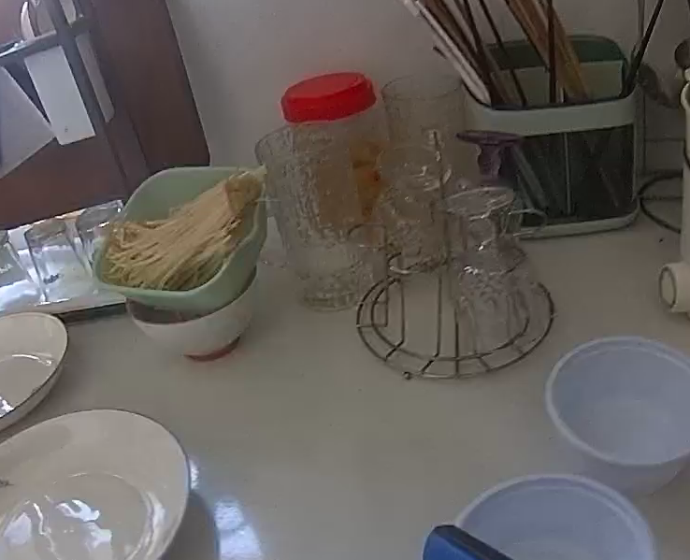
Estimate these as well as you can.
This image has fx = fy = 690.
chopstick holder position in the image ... column 553, row 164
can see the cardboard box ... Nope
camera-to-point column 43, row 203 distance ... 695 millimeters
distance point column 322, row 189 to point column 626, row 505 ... 359 millimeters
